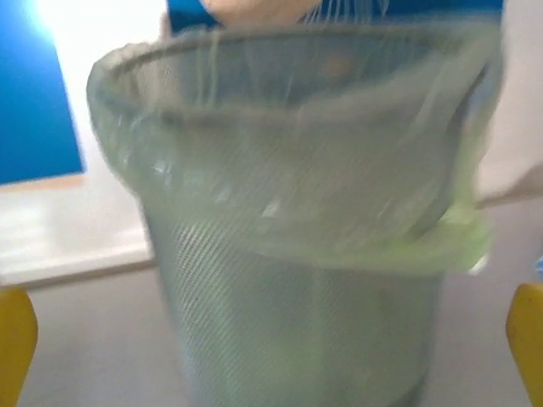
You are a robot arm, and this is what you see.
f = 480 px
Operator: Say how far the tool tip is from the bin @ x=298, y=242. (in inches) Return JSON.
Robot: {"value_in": 5.7}
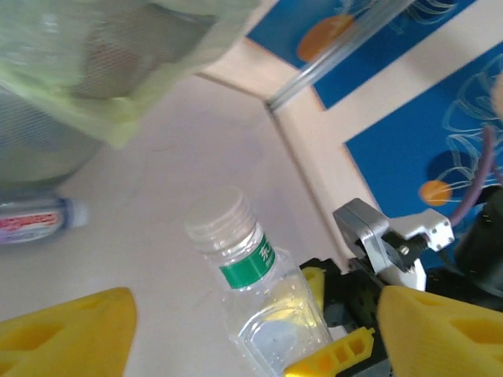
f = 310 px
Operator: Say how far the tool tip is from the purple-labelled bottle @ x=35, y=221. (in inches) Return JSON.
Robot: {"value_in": 10.8}
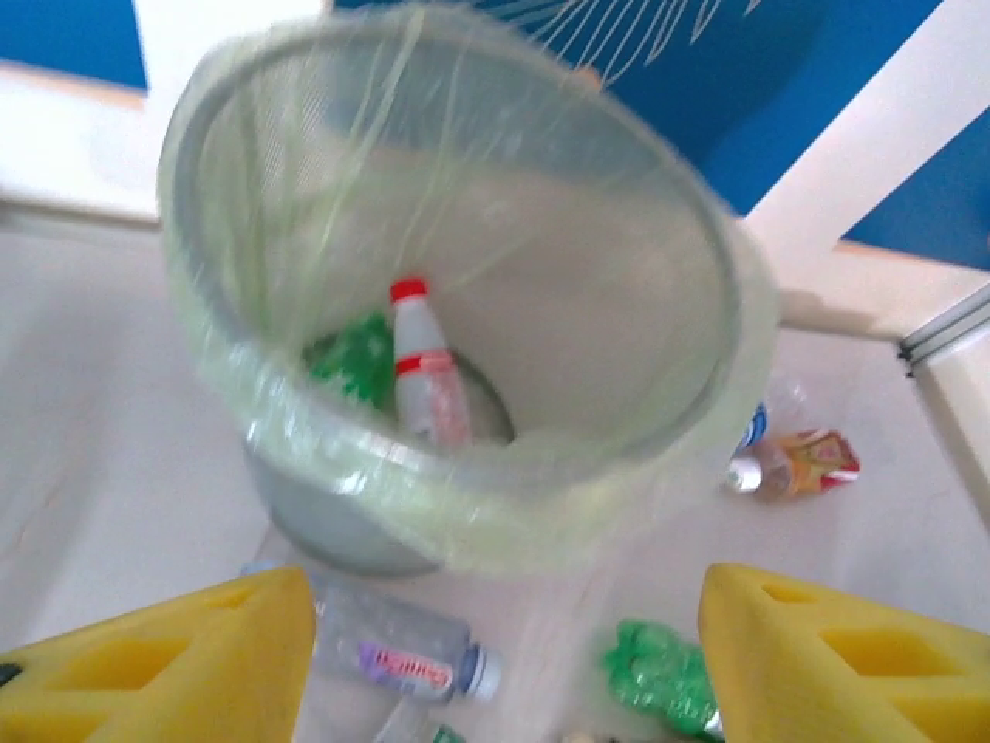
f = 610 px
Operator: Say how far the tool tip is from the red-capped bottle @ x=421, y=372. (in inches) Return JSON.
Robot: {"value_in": 14.4}
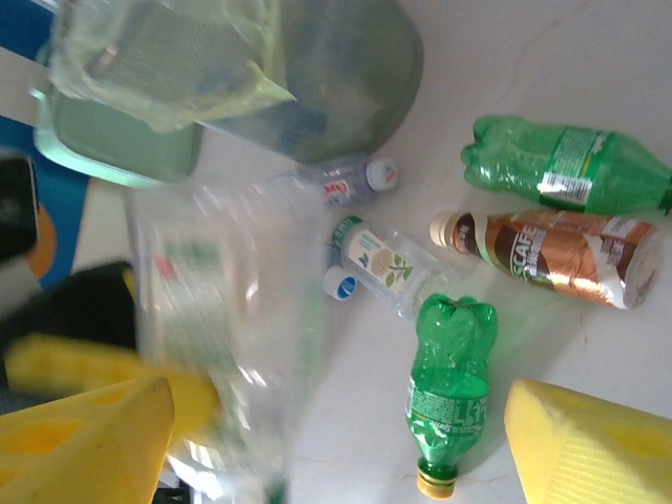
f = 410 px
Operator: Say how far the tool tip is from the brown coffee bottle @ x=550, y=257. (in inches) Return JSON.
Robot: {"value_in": 9.2}
